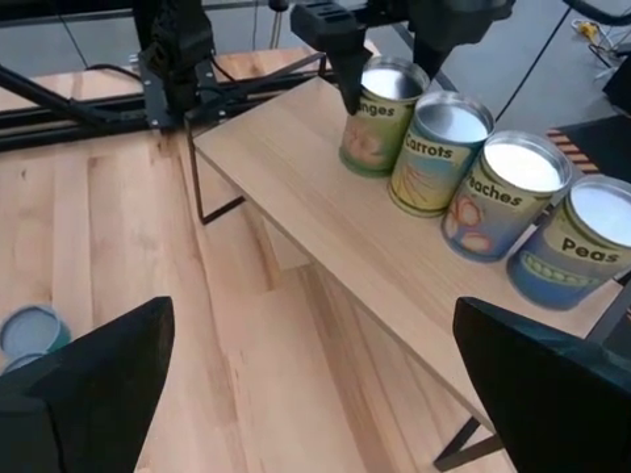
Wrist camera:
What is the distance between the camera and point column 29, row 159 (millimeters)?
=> Somewhere near 608 mm.
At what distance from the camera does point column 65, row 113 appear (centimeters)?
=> Its depth is about 60.1 cm.
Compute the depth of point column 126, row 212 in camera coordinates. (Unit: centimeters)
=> 57.2 cm.
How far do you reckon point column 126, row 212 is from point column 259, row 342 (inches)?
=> The distance is about 10.5 in.
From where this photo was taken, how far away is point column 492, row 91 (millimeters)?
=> It's roughly 2522 mm from the lens.
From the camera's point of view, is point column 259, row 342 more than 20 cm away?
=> yes
